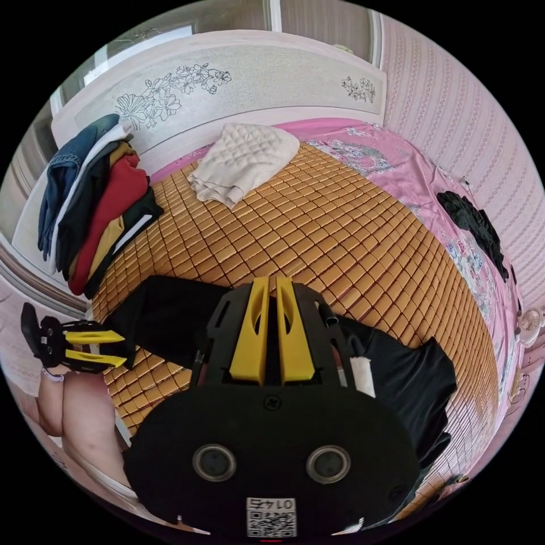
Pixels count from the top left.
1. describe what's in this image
A fisheye view over a bed with a tan tiled mat, showing black grippers with yellow fingers, a black garment, a stack of folded clothes, a cream quilted cloth and a pink floral sheet.
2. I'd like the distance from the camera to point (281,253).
0.310 metres
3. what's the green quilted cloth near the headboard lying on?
It's cream, not green; it's on the tan tiled mat
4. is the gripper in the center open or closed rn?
Closed, or very nearly closed
